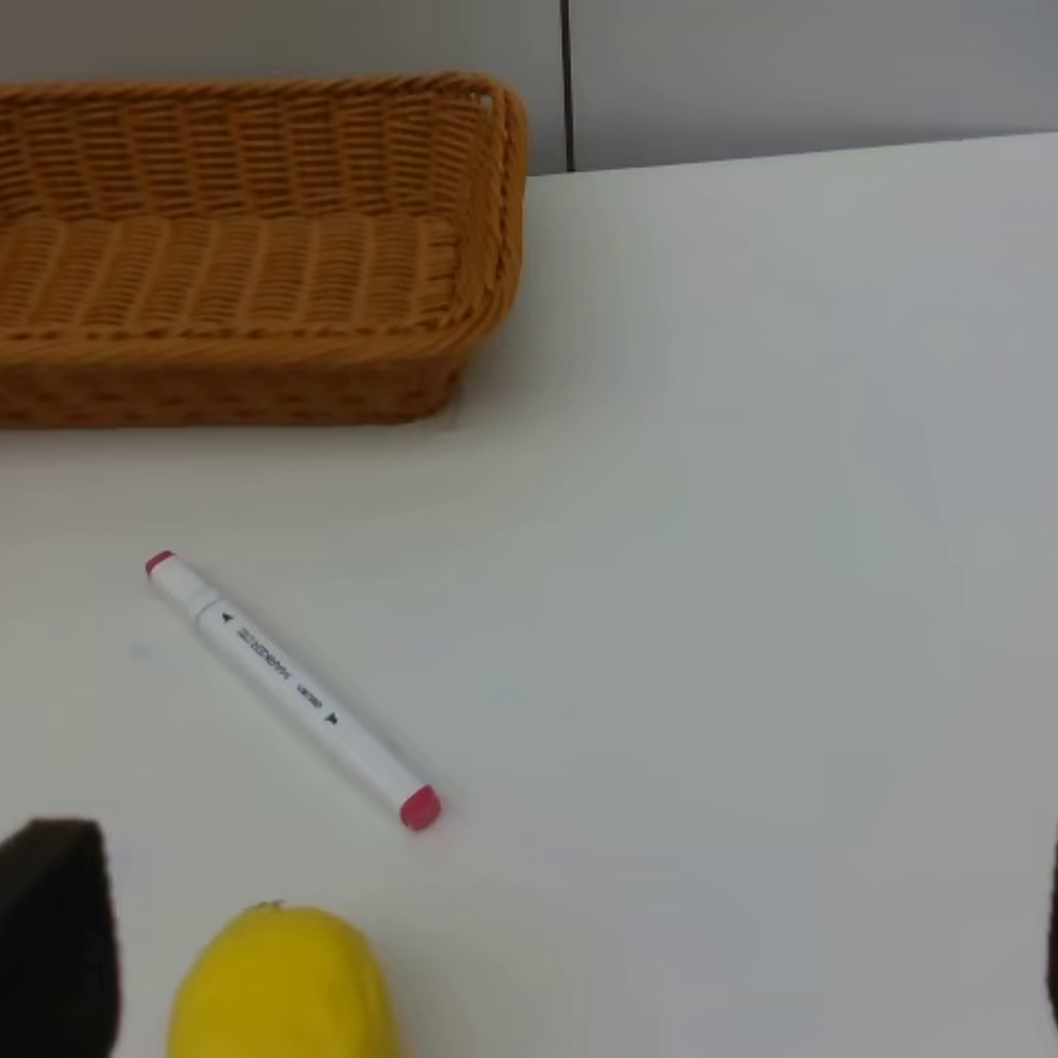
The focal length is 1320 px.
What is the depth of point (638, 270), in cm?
59.8
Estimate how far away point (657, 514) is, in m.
0.501
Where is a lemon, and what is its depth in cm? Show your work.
Position in the image: (278, 995)
Edge pixels: (184, 980), (384, 980)
Apparent size = 384 − 184 = 200 px
True size ≈ 5.1 cm
Distance from the camera = focal length × true size ÷ apparent size = 1320 × 5.1 ÷ 200 = 33.7 cm
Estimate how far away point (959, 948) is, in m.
0.385
